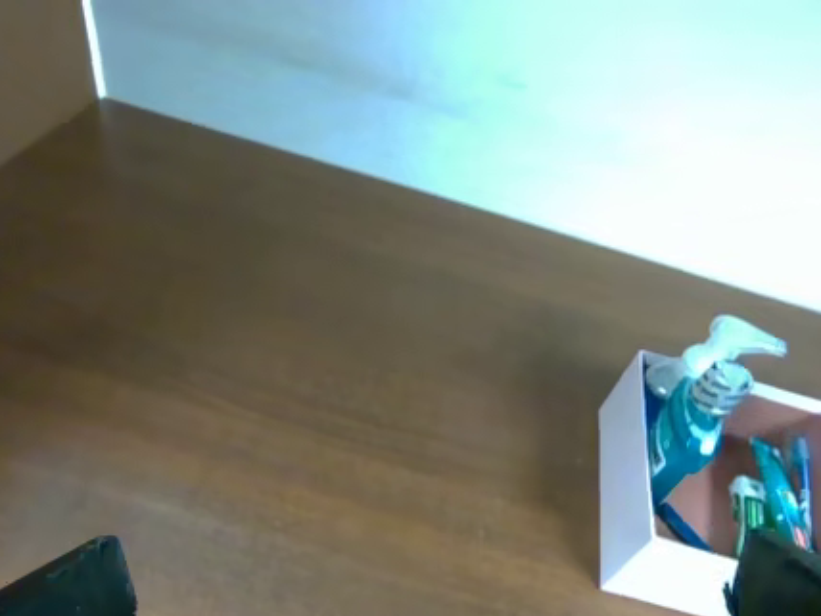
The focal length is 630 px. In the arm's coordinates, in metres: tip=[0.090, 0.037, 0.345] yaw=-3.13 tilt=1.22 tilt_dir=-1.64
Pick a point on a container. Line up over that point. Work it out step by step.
Container: at (630, 519)
Where the gripper would land: below the picture
Gap right in the picture ≈ 0.220 m
Gap up in the picture ≈ 0.191 m
Picture right, in the arm's axes = (cos(yaw), sin(yaw)) = (cos(-3.13), sin(-3.13)) = (-1.000, -0.012)
Picture up, in the arm's axes = (-sin(yaw), cos(yaw)) = (0.012, -1.000)
Move = gap right * picture right + gap up * picture up = 0.220 * (-1.000, -0.012) + 0.191 * (0.012, -1.000) = (-0.218, -0.194) m
Goal = tip + move = (0.090, 0.037) + (-0.218, -0.194) = (-0.128, -0.157) m
Length of the move = sqrt((-0.218)^2 + (-0.194)^2) = 0.292 m
Lined up already (within 0.02 m)? 0.292 >= 0.02, so no
